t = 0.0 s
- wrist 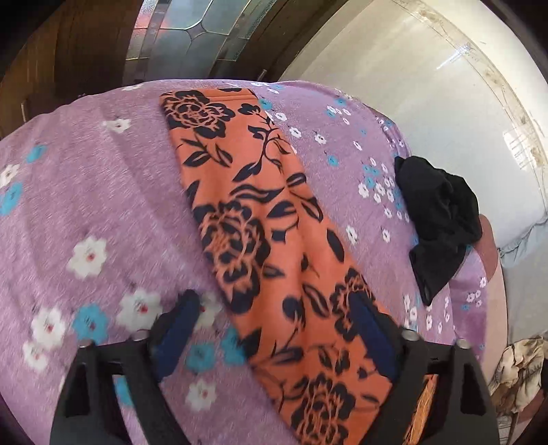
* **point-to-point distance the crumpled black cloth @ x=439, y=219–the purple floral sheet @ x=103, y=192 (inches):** 16.2
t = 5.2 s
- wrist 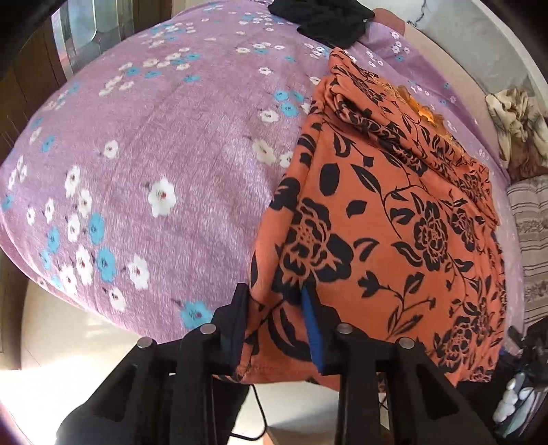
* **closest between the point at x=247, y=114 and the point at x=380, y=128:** point at x=247, y=114
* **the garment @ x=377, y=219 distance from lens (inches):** 6.1
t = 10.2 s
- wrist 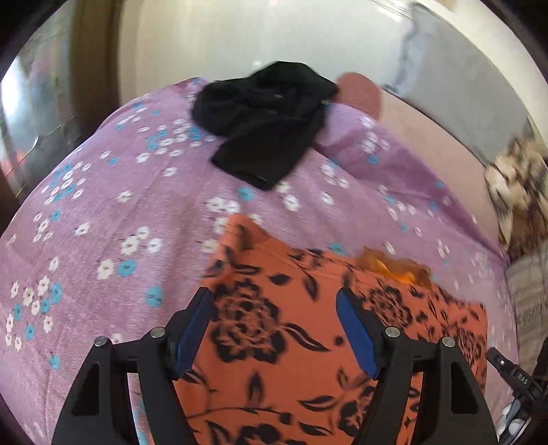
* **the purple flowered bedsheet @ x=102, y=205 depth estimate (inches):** 8.5
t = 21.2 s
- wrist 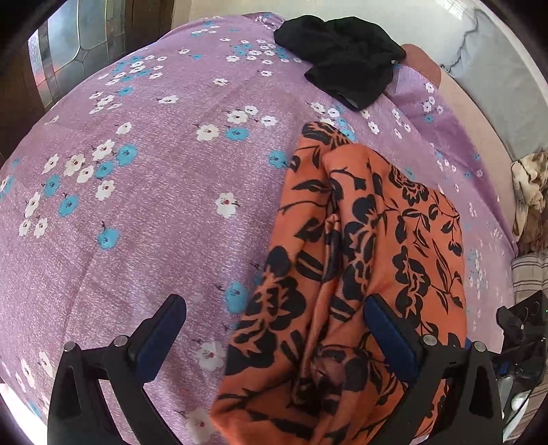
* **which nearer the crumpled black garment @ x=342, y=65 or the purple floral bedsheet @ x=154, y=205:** purple floral bedsheet
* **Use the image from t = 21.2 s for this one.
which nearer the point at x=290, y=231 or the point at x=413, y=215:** point at x=290, y=231
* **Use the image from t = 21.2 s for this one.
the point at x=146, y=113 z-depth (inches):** 6.5
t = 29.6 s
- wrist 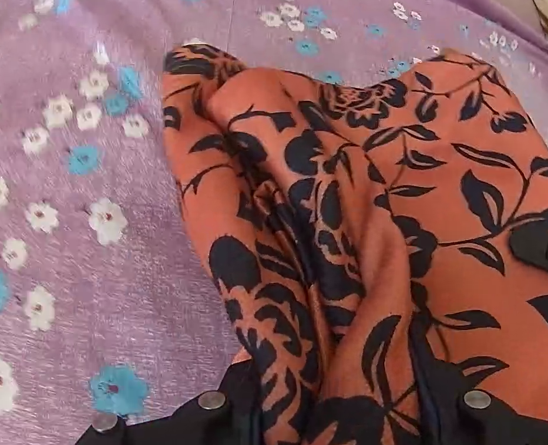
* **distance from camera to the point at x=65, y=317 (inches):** 6.0
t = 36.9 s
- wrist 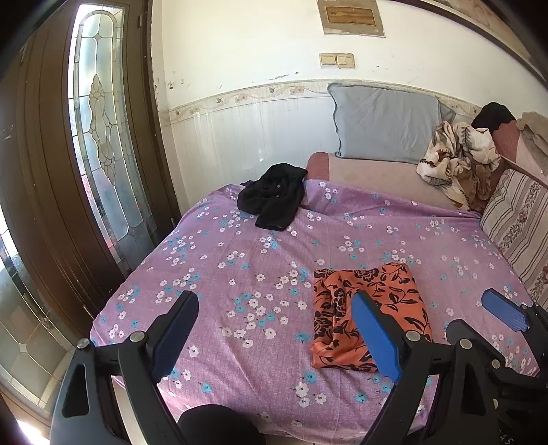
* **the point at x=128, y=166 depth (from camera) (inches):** 34.0
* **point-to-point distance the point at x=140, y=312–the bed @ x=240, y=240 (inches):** 15.9
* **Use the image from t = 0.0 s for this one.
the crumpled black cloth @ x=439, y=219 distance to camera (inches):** 10.6
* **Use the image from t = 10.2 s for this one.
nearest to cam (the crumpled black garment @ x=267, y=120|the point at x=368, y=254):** point at x=368, y=254
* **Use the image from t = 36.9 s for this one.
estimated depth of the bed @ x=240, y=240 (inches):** 28.2
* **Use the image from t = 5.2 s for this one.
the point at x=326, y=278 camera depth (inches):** 5.2
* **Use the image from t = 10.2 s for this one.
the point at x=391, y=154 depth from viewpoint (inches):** 14.4
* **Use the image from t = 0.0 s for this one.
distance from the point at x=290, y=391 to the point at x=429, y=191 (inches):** 13.4
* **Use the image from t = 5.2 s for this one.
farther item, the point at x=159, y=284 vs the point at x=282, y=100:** point at x=282, y=100
